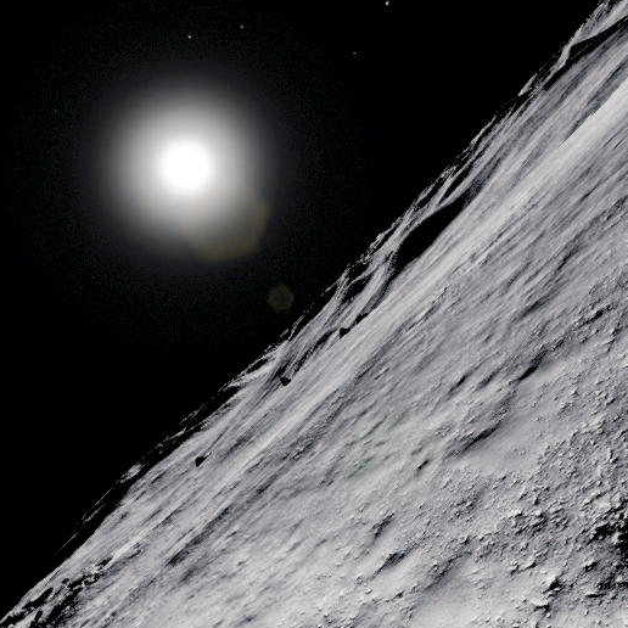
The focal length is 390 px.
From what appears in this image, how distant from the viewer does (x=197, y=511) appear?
26.0 meters

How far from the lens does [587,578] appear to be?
3.47 metres

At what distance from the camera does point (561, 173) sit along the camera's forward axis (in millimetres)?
17582

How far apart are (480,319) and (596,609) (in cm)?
901

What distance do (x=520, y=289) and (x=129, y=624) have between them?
18752 millimetres

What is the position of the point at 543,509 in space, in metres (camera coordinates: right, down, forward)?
(2.66, 2.29, 4.46)

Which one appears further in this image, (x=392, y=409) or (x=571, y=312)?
(x=392, y=409)

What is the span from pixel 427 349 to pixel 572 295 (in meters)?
5.77

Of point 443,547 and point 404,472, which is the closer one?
point 443,547

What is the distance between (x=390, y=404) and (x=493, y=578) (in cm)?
792

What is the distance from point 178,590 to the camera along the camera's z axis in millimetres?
13042

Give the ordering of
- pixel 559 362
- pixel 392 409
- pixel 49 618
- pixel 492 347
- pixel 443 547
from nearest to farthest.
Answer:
pixel 443 547 → pixel 559 362 → pixel 492 347 → pixel 392 409 → pixel 49 618

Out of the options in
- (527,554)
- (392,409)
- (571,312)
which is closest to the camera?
(527,554)

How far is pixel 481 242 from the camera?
68.7ft

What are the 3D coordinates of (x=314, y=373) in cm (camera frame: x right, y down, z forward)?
(5, 579, 3691)

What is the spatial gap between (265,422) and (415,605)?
33.2 meters

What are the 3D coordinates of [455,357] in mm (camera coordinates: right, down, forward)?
(3899, 1238, 10756)

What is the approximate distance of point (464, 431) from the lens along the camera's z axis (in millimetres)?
7254

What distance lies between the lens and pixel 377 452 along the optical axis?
981 cm

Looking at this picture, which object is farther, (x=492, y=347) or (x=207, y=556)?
(x=207, y=556)

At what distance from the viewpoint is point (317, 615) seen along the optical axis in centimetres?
590

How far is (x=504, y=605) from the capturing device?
380cm

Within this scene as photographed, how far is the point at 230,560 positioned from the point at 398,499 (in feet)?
24.8
